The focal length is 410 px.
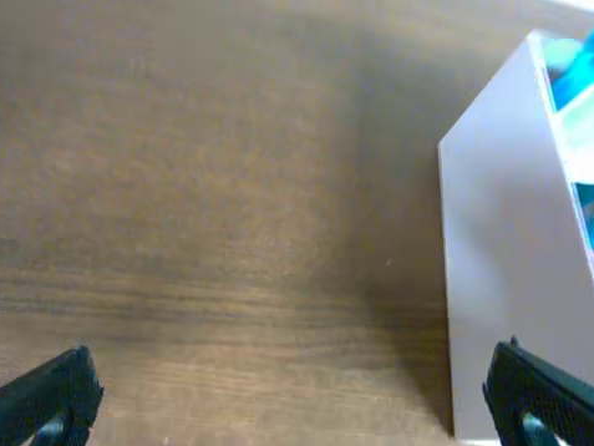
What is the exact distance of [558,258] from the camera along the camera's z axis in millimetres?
156

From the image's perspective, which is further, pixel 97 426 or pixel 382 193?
pixel 382 193

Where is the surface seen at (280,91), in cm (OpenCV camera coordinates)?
(-1.1, -9.2, 28.2)

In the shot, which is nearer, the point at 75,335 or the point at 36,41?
the point at 75,335

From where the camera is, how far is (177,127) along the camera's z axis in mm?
247

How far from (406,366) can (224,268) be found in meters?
0.105

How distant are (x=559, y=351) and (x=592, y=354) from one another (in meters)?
0.014

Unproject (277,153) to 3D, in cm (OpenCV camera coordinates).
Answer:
(-1.3, -4.3, 25.4)

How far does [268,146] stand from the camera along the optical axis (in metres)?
0.255

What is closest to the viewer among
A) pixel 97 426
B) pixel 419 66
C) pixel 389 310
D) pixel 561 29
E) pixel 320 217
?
pixel 97 426

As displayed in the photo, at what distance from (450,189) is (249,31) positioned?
0.189 meters

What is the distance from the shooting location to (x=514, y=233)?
0.185 meters

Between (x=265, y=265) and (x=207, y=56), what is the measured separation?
6.41 inches

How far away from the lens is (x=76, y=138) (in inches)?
8.96

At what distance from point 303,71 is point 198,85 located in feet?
0.258

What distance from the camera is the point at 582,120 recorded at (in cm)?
20.7

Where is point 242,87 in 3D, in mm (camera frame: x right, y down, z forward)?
(-37, -92, 276)

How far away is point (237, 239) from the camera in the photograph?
0.717 feet

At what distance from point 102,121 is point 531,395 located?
0.802ft

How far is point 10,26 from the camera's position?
0.258 meters

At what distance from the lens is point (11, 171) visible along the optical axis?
20.9cm

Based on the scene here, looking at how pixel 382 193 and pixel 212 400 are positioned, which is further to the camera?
pixel 382 193

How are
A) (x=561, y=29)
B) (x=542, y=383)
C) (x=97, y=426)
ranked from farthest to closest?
(x=561, y=29) → (x=97, y=426) → (x=542, y=383)
